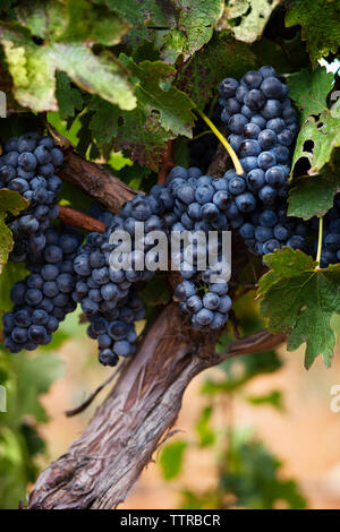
What's the biggest dimension of the shaded grape bunch seen at 262,160?
[A] 28.5 centimeters
[B] 18.0 centimeters
[C] 7.2 centimeters
[D] 11.4 centimeters
Answer:
B
Can you tell how far the shaded grape bunch seen at 262,160 is from the camera?
[A] 93.9 centimeters
[B] 149.2 centimeters
Answer:
A
